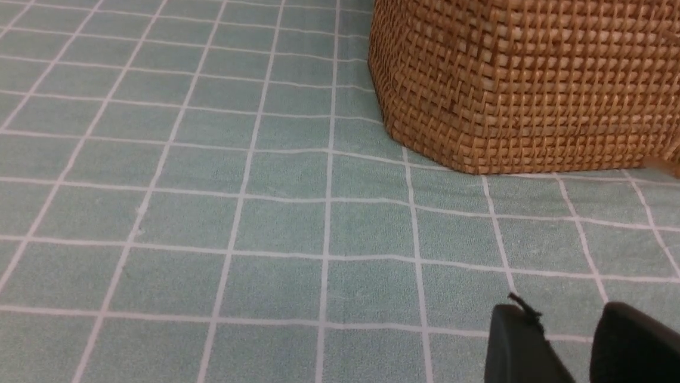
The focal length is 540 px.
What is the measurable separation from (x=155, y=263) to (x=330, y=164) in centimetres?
11.8

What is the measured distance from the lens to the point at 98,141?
1.061 feet

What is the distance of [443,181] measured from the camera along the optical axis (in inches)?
12.87

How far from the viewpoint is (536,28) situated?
272 mm

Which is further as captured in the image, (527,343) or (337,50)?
(337,50)

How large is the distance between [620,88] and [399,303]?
0.585ft

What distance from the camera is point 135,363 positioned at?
0.226m

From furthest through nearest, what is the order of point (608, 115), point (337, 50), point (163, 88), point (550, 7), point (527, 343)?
1. point (337, 50)
2. point (163, 88)
3. point (608, 115)
4. point (550, 7)
5. point (527, 343)

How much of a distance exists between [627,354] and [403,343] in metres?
0.148

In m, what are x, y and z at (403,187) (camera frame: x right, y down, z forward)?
(0.038, -0.002, 0.320)

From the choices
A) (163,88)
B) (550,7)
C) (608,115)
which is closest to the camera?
(550,7)

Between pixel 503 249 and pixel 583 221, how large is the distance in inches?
2.35

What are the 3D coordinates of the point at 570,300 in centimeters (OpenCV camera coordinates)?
(11.7, 5.5, 27.0)

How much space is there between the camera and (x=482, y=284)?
0.272 metres

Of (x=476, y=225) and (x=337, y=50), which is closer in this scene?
(x=476, y=225)

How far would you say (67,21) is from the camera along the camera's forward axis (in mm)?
421

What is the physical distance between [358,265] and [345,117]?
0.127 metres

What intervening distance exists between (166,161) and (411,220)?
0.146 metres

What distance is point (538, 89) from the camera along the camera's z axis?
0.296 meters

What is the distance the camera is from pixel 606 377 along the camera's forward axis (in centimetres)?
11.0

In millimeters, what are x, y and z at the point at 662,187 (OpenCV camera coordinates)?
(207, -2, 343)

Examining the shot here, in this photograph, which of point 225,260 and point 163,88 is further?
point 163,88

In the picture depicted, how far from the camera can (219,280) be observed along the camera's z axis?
0.851 feet
